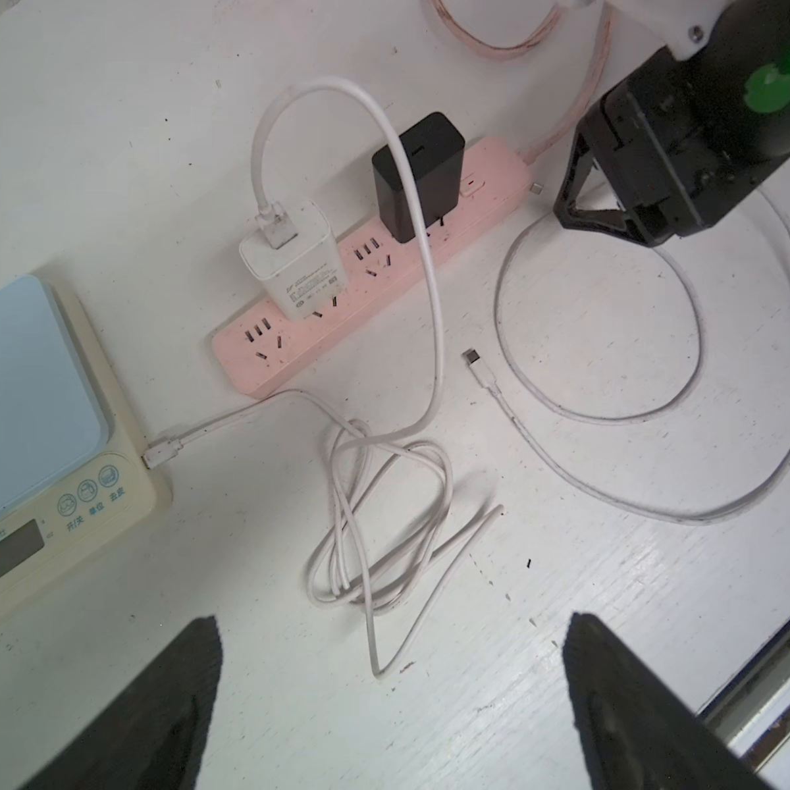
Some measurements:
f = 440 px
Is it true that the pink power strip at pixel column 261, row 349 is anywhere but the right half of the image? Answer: yes
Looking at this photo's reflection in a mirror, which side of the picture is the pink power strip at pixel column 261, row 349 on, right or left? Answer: right
